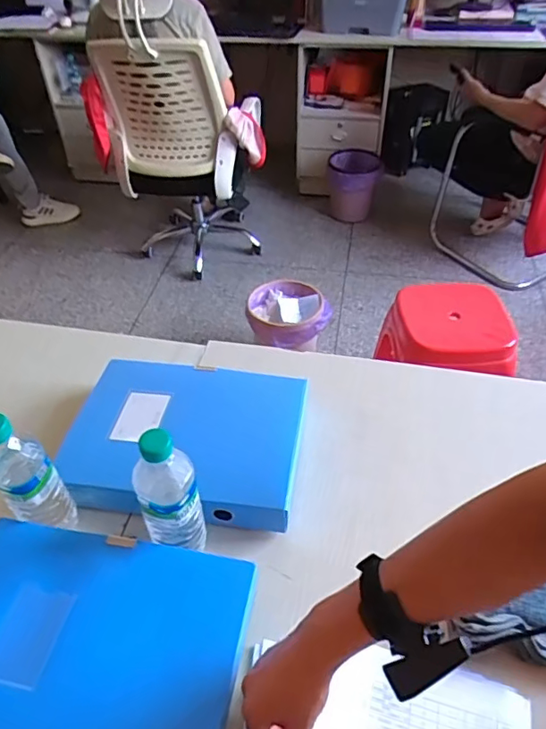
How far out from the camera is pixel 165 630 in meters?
0.55

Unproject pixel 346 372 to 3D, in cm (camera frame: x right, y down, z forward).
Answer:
(12.2, 1.3, 89.1)

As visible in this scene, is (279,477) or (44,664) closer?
(44,664)

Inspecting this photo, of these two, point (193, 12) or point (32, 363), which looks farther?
point (193, 12)

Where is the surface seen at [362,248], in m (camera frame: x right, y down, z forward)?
(0.470, -0.607, 2.836)

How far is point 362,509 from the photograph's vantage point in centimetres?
74.9

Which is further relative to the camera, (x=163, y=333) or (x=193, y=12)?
(x=163, y=333)

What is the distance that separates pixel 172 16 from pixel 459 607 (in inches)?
79.80

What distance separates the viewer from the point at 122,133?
7.222 ft

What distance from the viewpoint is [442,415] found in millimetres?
862

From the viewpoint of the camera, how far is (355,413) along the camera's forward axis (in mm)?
838

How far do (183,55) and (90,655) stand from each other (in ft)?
6.33

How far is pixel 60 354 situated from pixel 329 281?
184.9 centimetres

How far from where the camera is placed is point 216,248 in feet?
9.15

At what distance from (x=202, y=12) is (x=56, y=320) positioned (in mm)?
1340

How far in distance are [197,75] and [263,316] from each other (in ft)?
2.98

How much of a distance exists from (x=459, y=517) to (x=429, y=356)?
3.628 feet

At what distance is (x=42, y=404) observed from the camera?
0.89 metres

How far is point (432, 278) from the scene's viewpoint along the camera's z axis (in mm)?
2602

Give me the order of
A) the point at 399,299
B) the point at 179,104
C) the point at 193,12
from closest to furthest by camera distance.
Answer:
the point at 399,299 → the point at 193,12 → the point at 179,104

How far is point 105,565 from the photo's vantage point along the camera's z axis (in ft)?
1.91

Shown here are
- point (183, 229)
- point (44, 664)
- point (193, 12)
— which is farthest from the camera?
point (183, 229)

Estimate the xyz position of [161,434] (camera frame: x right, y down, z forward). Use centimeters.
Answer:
(-11.3, 7.1, 53.7)
